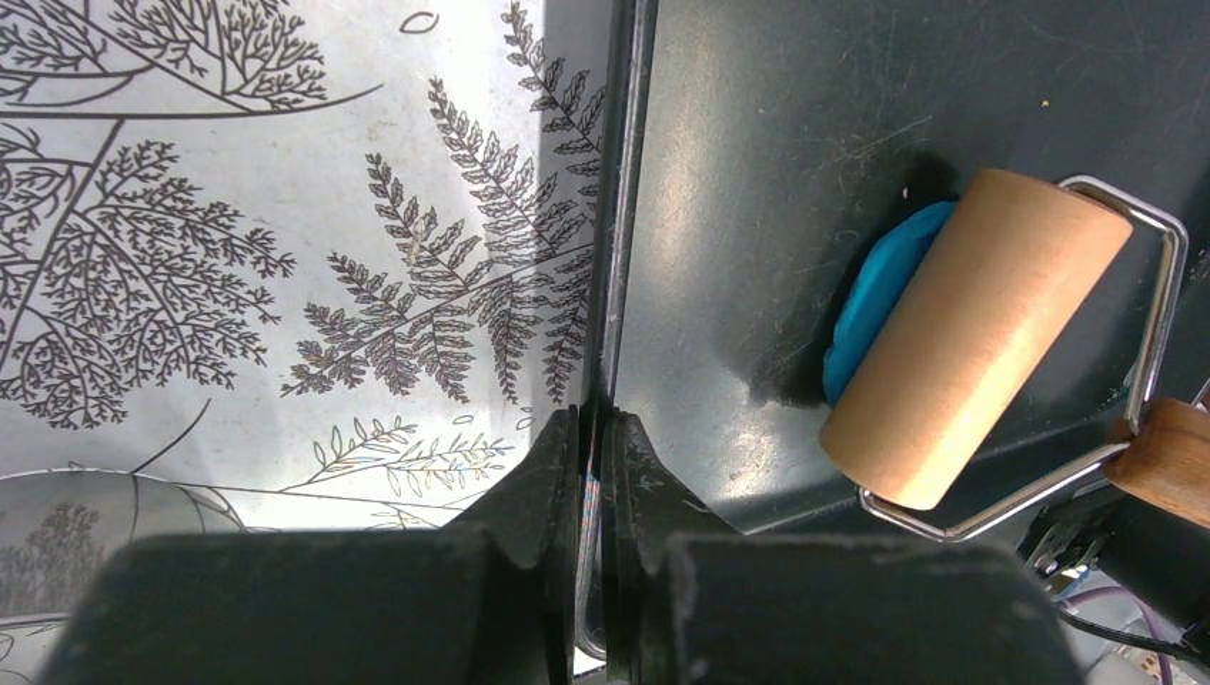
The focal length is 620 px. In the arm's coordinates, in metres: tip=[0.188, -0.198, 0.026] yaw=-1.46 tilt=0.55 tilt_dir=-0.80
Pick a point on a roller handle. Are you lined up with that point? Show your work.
Roller handle: at (1162, 467)
Spot straight below the gripper: (570, 388)
Gap right in the picture ~ 0.176 m
Gap up in the picture ~ -0.041 m
Picture right, in the arm's axes = (cos(yaw), sin(yaw)) = (cos(-1.46), sin(-1.46)) = (0.111, -0.994)
Picture up, in the arm's axes = (-sin(yaw), cos(yaw)) = (0.994, 0.111)
Move = gap right * picture right + gap up * picture up = 0.176 * (0.111, -0.994) + (-0.041) * (0.994, 0.111) = (-0.021, -0.179) m
New position = tip + move = (0.188, -0.198) + (-0.021, -0.179) = (0.167, -0.377) m
Distance to move = sqrt((-0.021)**2 + (-0.179)**2) = 0.180 m
Lined up (within 0.02 m)? 0.180 >= 0.02, so no
